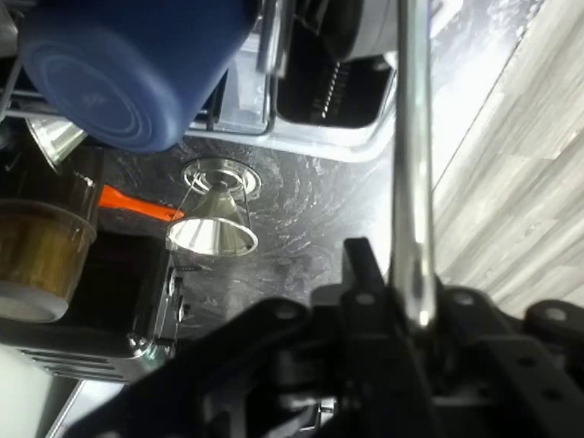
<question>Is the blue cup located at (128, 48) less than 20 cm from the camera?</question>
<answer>no</answer>
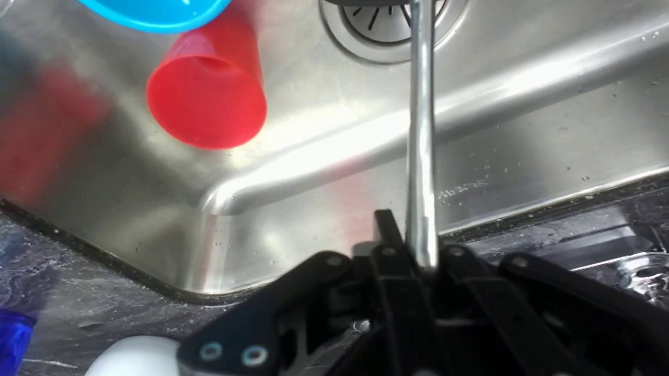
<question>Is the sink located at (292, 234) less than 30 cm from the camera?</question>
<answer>no</answer>
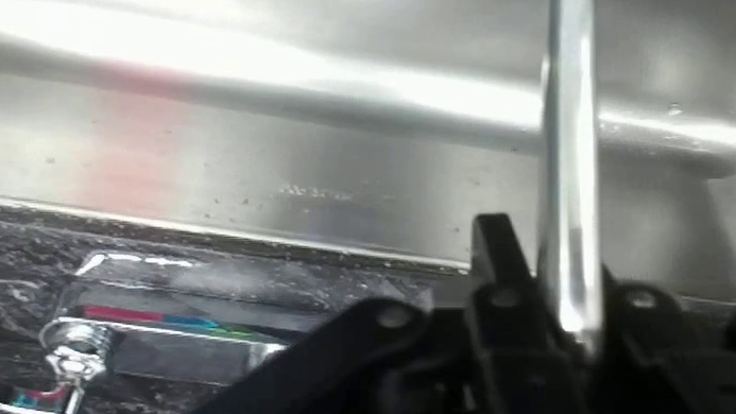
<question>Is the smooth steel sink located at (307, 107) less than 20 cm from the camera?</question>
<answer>no</answer>
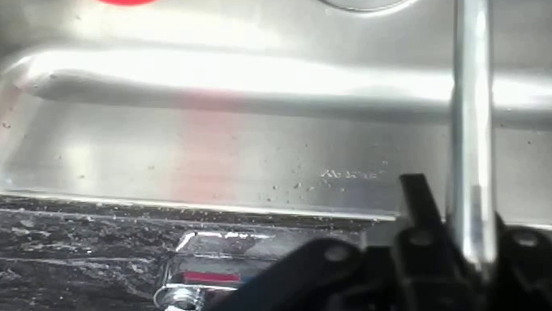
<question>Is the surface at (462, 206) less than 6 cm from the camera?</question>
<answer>no</answer>
